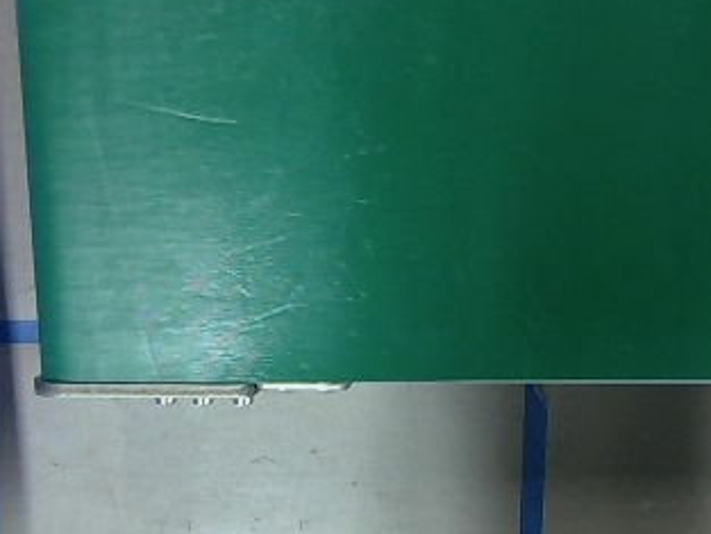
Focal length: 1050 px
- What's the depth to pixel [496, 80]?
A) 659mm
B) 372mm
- B)
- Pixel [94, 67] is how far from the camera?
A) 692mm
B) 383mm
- B)
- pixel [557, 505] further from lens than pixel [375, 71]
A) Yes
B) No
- A)
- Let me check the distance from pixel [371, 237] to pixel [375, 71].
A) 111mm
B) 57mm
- B)
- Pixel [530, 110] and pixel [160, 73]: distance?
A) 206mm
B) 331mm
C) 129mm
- C)
